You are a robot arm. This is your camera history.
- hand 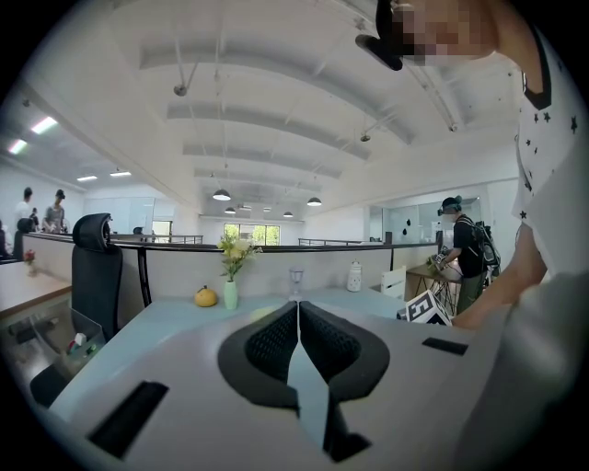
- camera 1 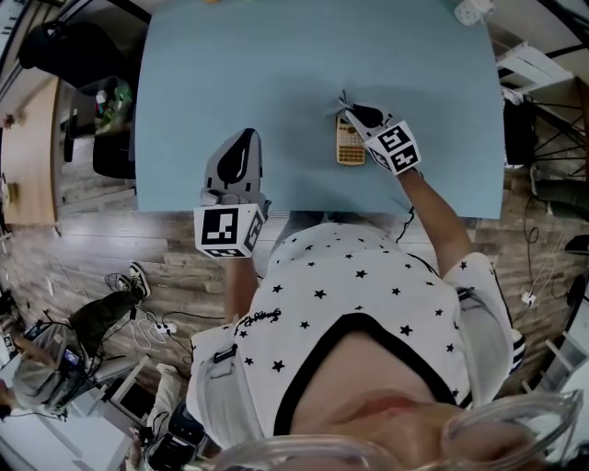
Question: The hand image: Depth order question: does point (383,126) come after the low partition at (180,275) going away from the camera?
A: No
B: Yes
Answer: B

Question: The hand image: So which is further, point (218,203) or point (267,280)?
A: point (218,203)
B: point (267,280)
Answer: A

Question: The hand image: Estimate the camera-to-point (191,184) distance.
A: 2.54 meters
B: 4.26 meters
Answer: B

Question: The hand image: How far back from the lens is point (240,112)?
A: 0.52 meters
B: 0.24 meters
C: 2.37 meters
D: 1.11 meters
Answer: C

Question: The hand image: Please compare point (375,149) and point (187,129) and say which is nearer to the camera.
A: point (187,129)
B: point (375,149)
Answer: A

